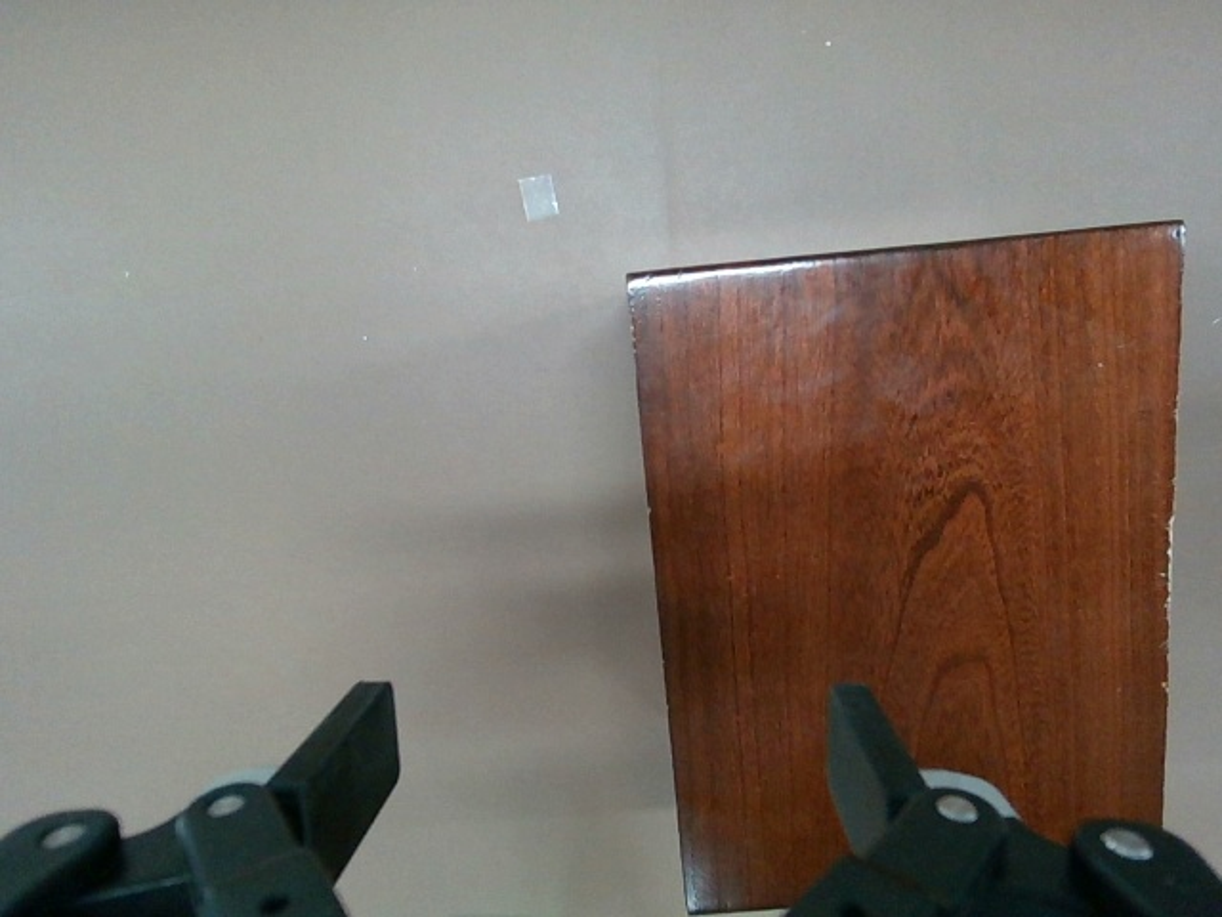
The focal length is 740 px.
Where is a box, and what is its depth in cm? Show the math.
Pixel: (917, 554)
Edges: (658, 593), (1169, 545)
Size in the image = √((1169 - 658)² + (593 - 545)²) = 513 px
True size ≈ 25.5 cm
Depth = focal length × true size / size in the image = 740 × 25.5 / 513 = 36.8 cm
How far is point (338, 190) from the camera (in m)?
0.539
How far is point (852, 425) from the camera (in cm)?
35.4
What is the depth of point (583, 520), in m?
0.579
